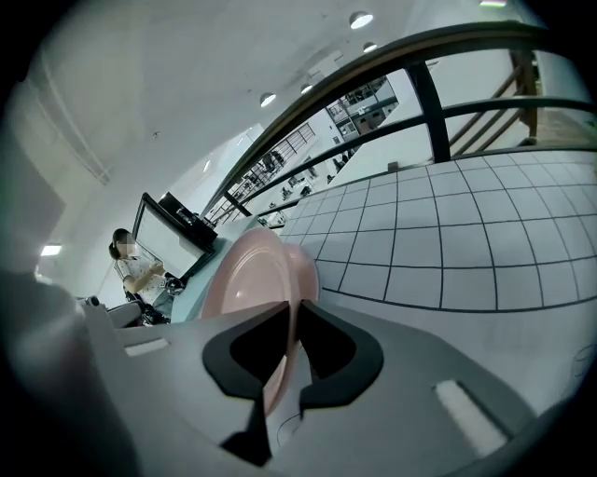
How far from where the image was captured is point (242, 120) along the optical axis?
3.672m

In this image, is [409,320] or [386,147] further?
[386,147]

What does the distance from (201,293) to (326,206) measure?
0.633m

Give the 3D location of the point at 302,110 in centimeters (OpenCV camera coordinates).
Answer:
(1.0, -41.7, 39.0)

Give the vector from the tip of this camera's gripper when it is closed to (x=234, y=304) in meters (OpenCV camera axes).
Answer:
(-0.096, 0.061, 0.091)

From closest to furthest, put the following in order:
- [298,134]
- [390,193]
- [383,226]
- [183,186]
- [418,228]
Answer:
[418,228]
[383,226]
[390,193]
[183,186]
[298,134]

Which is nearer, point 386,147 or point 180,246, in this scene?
point 180,246

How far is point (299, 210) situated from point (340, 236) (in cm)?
22.0

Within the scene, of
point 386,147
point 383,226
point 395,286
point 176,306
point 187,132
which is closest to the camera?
point 395,286

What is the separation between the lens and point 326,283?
0.737 ft

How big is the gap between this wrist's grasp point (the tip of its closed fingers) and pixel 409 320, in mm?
139

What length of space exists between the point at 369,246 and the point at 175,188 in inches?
175.41

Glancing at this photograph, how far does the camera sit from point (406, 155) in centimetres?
141.9

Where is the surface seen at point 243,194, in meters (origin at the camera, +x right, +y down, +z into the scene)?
(-2.053, -1.415, 4.885)

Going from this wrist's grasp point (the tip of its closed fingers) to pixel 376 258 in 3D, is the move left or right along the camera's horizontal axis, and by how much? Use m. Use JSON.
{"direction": "right", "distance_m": 0.123}

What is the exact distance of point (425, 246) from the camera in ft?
0.510

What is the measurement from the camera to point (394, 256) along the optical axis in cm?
18.0

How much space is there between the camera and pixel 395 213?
0.723 ft

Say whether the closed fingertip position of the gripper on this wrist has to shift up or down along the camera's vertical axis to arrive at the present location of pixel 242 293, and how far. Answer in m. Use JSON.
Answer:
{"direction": "down", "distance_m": 0.040}

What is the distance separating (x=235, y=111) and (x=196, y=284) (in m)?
4.971

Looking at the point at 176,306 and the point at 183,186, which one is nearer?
the point at 176,306

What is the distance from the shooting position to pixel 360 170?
6.278 feet

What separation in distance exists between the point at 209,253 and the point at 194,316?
0.314 m

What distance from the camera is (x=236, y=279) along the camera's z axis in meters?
0.211

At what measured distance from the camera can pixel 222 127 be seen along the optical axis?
3.231m

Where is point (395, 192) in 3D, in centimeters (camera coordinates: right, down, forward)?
(19.5, -8.2, 25.0)

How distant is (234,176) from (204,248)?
0.501m
